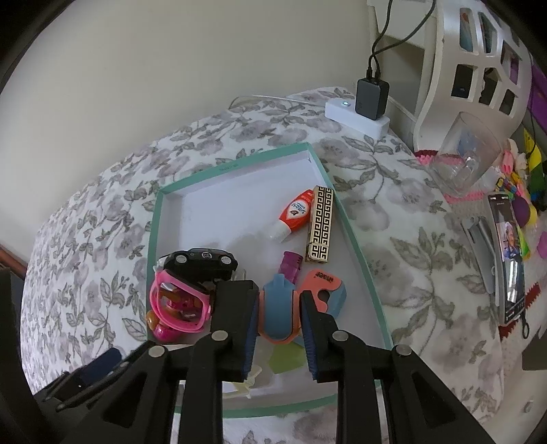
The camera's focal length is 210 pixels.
In the image, is the teal-rimmed box @ (156, 219) up or down from the blue-and-orange toy? Up
On the image's horizontal axis, does the teal-rimmed box @ (156, 219) fall left or right of the blue-and-orange toy? Left
Is the gold patterned bar small enough across to fit between gripper fingers set to 0.4 inches? Yes or no? No
The gold patterned bar: which way does the teal-rimmed box @ (156, 219) have to move to get there, right or left? Right
Imagine the robot picked up the gold patterned bar and placed it at the blue-and-orange toy. Would it have moved the object closer to the camera or farther from the camera? Closer
What depth direction, closer to the camera or farther from it, takes the blue-and-orange toy to the black toy car? Farther
the move from the red-and-white tube @ (294, 215) to the gold patterned bar @ (320, 225) in camera left/right, up/down, forward/back? Right by 1.0 inches / down by 0.5 inches / back by 0.6 inches
